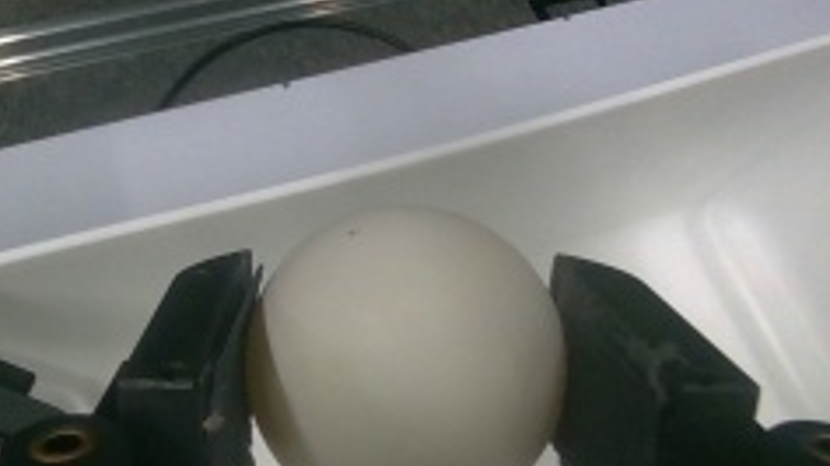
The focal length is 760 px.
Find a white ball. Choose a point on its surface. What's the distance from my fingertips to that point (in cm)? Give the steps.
Where the fingertips would meet: pixel (384, 334), depth ~ 11.2 cm
White ball: pixel (404, 338), depth ~ 8.3 cm
Ahead = object depth - fingertip depth = 8.3 - 11.2 = -2.9 cm
Right of the fingertips ~ 0.0 cm
Down from the fingertips ~ -0.2 cm
Total distance = sqrt(ahead**2 + right**2 + down**2) = sqrt((-2.9)**2 + 0.0**2 + (-0.2)**2) = 2.9 cm
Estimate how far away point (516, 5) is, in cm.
120.1
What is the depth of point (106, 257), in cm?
17.5
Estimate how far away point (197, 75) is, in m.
1.142
